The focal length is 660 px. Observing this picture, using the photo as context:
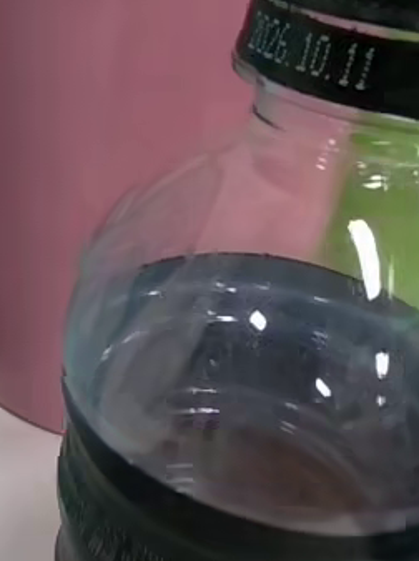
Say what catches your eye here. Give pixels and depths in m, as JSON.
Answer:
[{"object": "bottle", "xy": [283, 428], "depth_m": 0.078}]

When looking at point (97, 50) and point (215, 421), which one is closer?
point (215, 421)

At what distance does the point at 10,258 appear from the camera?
21.6cm

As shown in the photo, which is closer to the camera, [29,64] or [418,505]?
[418,505]

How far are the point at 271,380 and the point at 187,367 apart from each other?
1.1cm

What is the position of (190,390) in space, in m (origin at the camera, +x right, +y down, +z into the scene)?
(-0.002, 0.014, 0.081)

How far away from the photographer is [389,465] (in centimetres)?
7.9

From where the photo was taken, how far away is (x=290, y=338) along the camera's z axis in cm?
8.2

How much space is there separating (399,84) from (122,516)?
0.062 meters

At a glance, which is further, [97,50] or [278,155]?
[97,50]

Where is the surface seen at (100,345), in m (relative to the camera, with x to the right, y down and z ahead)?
(-0.015, 0.009, 0.088)

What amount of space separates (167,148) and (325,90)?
116mm

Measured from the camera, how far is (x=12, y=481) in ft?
0.732

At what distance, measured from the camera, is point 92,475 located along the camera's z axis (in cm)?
8.8

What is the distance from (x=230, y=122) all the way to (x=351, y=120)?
11.3 centimetres

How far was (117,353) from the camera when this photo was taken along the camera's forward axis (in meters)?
0.086

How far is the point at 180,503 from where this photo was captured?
3.10 inches

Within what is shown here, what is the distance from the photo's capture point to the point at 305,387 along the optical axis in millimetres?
79
